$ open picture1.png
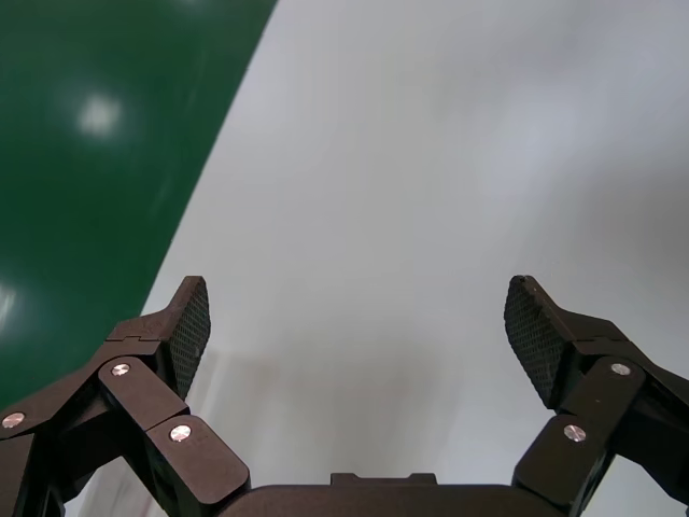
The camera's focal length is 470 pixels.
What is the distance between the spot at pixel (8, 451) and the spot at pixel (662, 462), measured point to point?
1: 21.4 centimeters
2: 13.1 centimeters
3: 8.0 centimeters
2

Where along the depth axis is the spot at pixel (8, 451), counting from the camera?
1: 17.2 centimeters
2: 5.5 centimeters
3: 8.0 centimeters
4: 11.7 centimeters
3

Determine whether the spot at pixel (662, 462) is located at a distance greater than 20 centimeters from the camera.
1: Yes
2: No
2

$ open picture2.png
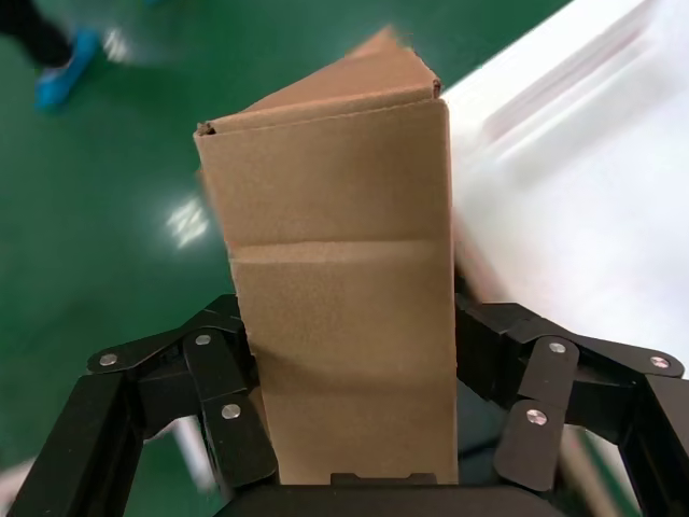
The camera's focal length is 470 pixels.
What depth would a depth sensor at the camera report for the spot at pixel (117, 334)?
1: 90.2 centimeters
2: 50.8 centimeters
2

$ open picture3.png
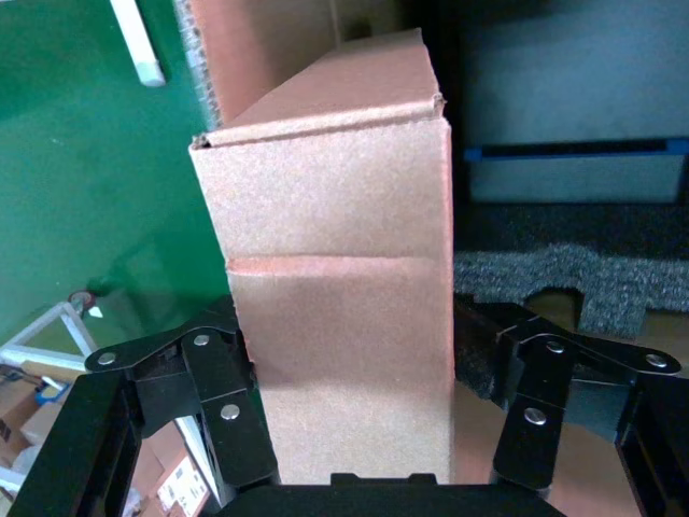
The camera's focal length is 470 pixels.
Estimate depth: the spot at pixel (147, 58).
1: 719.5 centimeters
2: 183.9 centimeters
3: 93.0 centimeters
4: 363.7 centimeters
3

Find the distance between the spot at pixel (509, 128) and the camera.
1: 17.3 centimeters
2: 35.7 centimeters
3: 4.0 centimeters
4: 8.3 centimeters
2

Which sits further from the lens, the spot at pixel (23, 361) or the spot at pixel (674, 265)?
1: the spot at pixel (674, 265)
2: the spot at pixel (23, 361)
2

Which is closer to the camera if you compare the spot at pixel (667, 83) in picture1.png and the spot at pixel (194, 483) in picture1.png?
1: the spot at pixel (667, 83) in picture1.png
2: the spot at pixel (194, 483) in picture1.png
2

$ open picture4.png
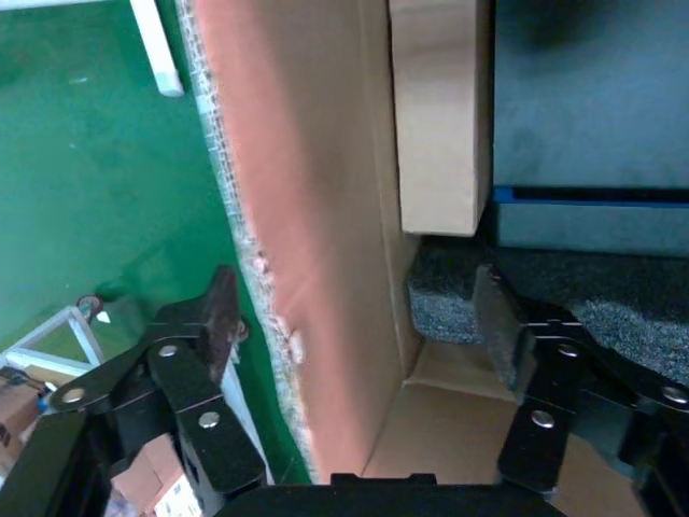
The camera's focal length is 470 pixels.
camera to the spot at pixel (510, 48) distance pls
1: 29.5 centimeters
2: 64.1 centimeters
1

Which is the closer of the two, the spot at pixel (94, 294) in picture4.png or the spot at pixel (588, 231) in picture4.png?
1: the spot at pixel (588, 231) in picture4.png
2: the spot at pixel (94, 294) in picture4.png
1

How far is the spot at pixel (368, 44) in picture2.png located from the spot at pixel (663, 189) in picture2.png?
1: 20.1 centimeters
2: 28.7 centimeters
2

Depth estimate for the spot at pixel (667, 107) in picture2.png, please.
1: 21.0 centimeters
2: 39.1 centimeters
2

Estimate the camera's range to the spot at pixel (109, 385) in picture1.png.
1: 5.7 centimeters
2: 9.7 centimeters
2

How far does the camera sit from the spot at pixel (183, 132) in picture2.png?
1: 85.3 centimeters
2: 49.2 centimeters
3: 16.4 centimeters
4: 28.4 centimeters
2

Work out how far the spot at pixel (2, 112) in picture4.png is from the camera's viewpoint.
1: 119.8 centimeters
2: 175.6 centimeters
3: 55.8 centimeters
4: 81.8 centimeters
1

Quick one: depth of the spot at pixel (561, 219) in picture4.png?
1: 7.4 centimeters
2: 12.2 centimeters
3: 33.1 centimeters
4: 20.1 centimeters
3

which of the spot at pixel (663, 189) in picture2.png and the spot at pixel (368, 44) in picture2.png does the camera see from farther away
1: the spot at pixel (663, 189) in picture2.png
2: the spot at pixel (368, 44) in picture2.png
2

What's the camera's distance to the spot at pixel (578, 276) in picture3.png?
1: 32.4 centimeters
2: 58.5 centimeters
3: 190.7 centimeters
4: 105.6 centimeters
1

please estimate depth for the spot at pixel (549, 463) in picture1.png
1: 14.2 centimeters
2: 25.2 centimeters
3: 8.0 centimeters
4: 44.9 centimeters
3

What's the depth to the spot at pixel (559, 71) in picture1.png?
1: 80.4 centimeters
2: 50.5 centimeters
2

